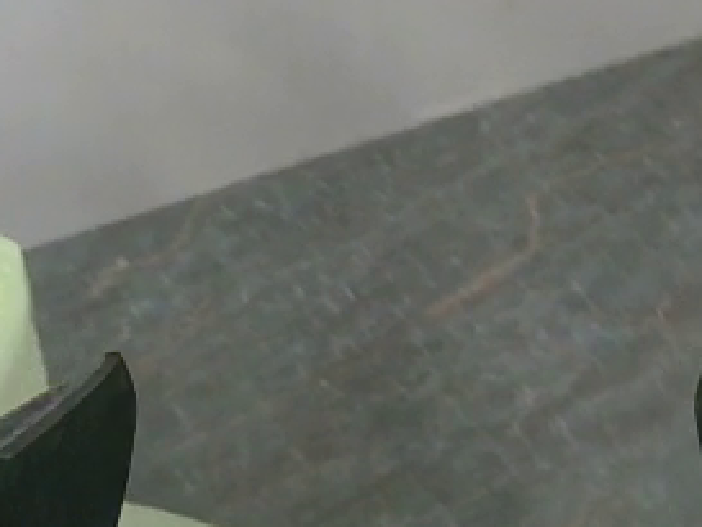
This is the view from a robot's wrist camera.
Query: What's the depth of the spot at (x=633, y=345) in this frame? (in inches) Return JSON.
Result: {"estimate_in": 21.7}
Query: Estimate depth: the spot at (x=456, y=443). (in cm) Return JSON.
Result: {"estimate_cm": 54.4}
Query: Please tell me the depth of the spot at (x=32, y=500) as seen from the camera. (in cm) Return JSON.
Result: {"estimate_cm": 11.5}
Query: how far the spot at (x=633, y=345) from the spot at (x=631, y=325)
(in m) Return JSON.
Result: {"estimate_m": 0.014}
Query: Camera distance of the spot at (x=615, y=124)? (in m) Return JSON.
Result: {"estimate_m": 0.663}
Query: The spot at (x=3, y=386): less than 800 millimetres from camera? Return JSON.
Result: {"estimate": true}
